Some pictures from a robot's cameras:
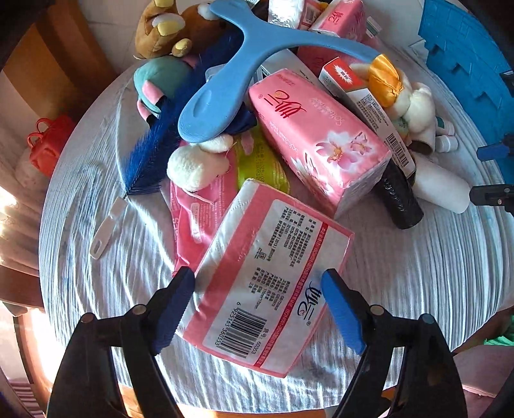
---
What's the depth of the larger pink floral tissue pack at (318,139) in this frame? About 4.6 inches.
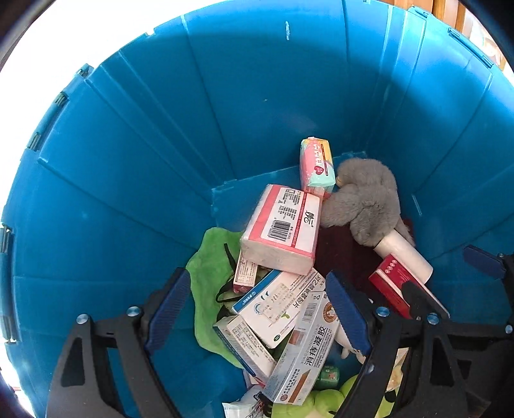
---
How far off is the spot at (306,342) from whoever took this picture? About 7.0 inches.
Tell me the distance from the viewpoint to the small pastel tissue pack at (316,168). About 9.2 inches.
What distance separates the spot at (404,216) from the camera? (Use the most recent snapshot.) About 9.2 inches.
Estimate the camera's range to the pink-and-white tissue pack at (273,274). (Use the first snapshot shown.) About 4.6 inches.
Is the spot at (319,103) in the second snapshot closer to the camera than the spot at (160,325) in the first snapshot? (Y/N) N.
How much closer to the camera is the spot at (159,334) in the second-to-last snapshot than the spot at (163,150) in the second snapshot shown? 5.6 inches.
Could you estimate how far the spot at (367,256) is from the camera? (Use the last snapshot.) About 9.0 inches.
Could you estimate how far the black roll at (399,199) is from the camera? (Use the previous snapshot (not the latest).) About 5.8 inches.
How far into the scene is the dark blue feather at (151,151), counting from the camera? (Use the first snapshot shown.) About 7.6 inches.
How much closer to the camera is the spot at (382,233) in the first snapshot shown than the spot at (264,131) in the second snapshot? 2.9 inches.
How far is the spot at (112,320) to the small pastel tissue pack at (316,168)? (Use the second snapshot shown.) About 9.8 inches.
